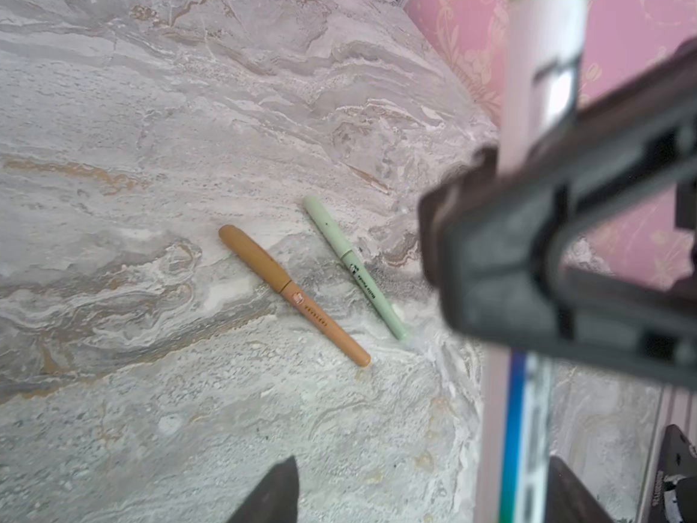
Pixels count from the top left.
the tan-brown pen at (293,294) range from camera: 11.8 inches
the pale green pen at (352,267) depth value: 13.3 inches
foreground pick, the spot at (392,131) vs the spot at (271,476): The spot at (271,476)
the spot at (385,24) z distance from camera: 23.8 inches
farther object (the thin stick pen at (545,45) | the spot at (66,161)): The spot at (66,161)
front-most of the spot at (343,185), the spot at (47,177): The spot at (47,177)
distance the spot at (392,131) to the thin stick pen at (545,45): 17.6 inches
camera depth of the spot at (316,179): 15.0 inches
